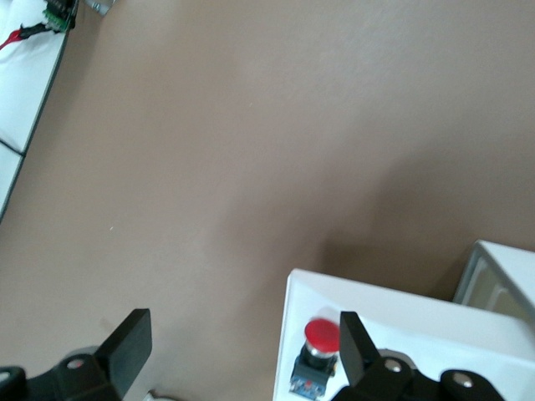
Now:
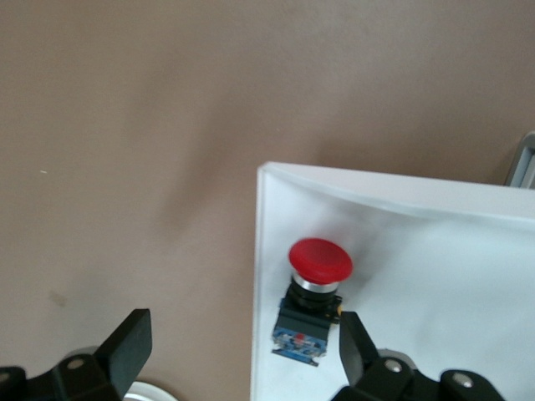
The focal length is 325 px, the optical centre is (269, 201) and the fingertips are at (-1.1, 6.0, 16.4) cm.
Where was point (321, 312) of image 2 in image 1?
[323, 369]
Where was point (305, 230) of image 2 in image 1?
[315, 312]
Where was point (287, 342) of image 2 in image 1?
[299, 385]
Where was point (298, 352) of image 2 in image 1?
[306, 393]
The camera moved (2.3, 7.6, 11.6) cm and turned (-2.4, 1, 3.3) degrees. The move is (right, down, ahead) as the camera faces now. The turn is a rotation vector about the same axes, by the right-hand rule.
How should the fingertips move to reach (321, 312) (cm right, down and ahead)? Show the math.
In image 1: (323, 369)
Lens distortion: small
Corrected for the turn = (323, 369) rotated by (2.4, -1, -3.3) degrees = (325, 349)
Disparity in y = 349 − 312 = 37 px
Pixels from centre = 349 − 201 = 148 px
Depth = (focal length × move down − pixels from centre × move ahead) ÷ disparity = (325 × 7.6 − 148 × 11.6) ÷ 37 = (2470 − 1716.8) ÷ 37 = 753.2 ÷ 37 = 20.4 cm
Right of the camera = (x − centre x) × depth ÷ focal length = (321 − 269) × 20.4 ÷ 325 = 3.3 cm
Down from the camera = (y − centre y) × depth ÷ focal length = (312 − 201) × 20.4 ÷ 325 = 7.0 cm
From the fingertips = (right, down, depth) − fingertips = (3.3, 7.0, 20.4) − (-1.1, 6.0, 16.4) = (4.4, 1.0, 4.0) cm
Between the fingers? no
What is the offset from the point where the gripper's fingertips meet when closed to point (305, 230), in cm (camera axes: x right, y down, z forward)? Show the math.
In image 1: (315, 312)
Lens distortion: small
Corrected for the turn = (315, 312) rotated by (2.4, -1, -3.3) degrees = (314, 294)
Disparity in y = 294 − 230 = 64 px
Pixels from centre = 294 − 201 = 93 px
Depth = (focal length × move down − pixels from centre × move ahead) ÷ disparity = (325 × 7.6 − 93 × 11.6) ÷ 64 = (2470 − 1078.8) ÷ 64 = 1391.2 ÷ 64 = 21.7 cm
Right of the camera = (x − centre x) × depth ÷ focal length = (305 − 269) × 21.7 ÷ 325 = 2.4 cm
Down from the camera = (y − centre y) × depth ÷ focal length = (230 − 201) × 21.7 ÷ 325 = 1.9 cm
From the fingertips = (right, down, depth) − fingertips = (2.4, 1.9, 21.7) − (-1.1, 6.0, 16.4) = (3.5, -4.1, 5.3) cm
Between the fingers? no
